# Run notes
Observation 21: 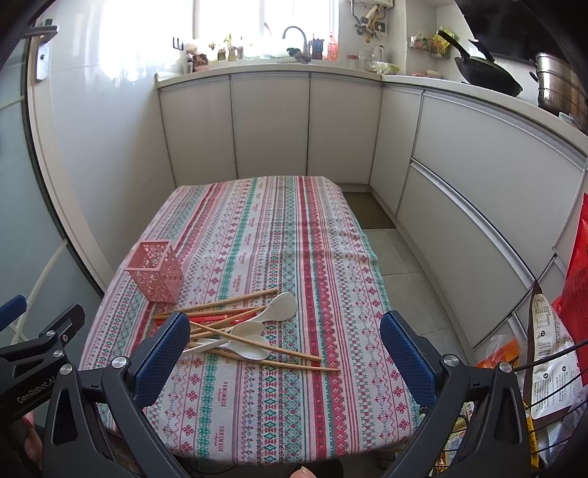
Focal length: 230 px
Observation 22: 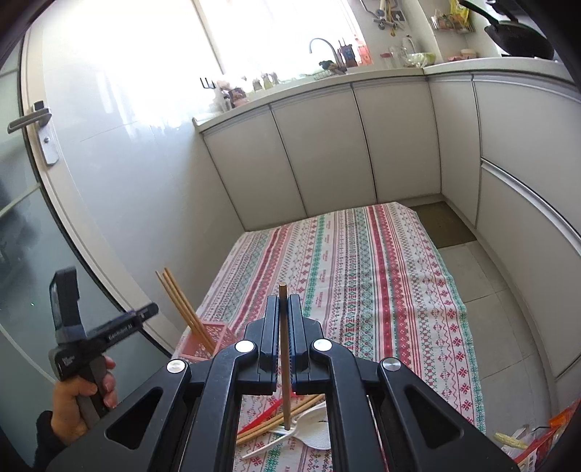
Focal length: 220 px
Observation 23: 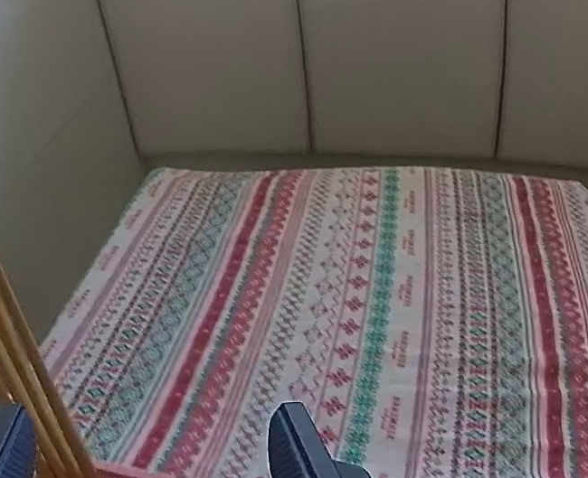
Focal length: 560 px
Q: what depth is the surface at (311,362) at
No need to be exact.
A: 18in
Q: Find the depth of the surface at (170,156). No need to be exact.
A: 49in
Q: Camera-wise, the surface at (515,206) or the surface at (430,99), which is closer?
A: the surface at (515,206)
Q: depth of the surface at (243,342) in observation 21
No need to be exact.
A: 13in
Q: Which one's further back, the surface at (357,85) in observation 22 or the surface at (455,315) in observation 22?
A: the surface at (357,85) in observation 22
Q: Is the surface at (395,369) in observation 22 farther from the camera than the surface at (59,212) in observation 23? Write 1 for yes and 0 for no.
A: 0
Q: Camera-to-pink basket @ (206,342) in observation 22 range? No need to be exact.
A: 14in
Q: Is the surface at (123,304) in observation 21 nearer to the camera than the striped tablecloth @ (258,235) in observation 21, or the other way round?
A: the surface at (123,304) in observation 21
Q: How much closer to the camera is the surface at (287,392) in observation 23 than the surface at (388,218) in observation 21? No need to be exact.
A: 30in
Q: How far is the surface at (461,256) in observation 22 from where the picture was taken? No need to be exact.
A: 29in
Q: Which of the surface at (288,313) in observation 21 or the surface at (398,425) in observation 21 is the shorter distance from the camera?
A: the surface at (398,425) in observation 21
